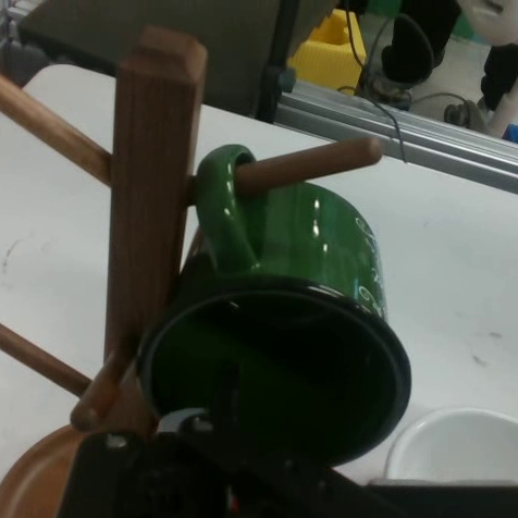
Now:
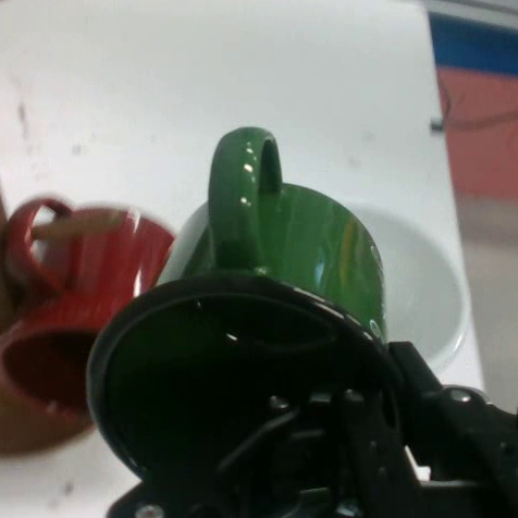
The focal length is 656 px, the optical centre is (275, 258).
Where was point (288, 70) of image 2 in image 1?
[412, 256]
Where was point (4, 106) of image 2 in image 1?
hidden
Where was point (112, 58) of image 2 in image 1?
hidden
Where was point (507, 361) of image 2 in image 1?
out of view
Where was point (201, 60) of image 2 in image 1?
hidden
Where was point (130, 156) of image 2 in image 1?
hidden
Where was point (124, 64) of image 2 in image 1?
hidden
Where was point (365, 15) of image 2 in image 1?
[489, 212]
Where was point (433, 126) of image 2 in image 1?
out of view
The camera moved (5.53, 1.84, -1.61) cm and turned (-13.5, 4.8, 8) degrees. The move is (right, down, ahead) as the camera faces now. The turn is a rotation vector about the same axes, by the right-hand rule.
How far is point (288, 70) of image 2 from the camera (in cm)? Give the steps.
Same point in image 1: (412, 256)
Lens distortion: small
With the camera's turn undone = (412, 256) rotated by (13.5, -4.8, -8) degrees = (346, 84)
Shift in x = 346 − 288 = 58 px
Pixels from centre = 346 − 275 = 71 px
Depth = (focal length × move right − pixels from centre × move ahead) ÷ shift = (656 × 5.53 − 71 × (-1.61)) ÷ 58 = (3627.68 − (-114.31)) ÷ 58 = 3741.99 ÷ 58 = 64.5 cm
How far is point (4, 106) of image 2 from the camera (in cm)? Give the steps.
Same point in image 1: hidden, so can't triangulate
Depth ≈ 56.0 cm
